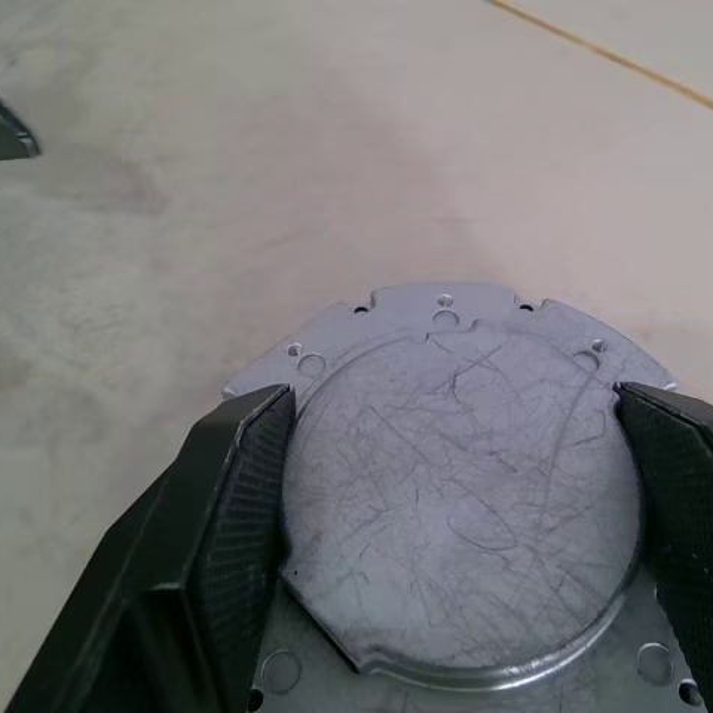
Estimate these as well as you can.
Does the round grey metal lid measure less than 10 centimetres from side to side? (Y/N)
Y.
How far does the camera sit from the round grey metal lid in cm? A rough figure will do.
9
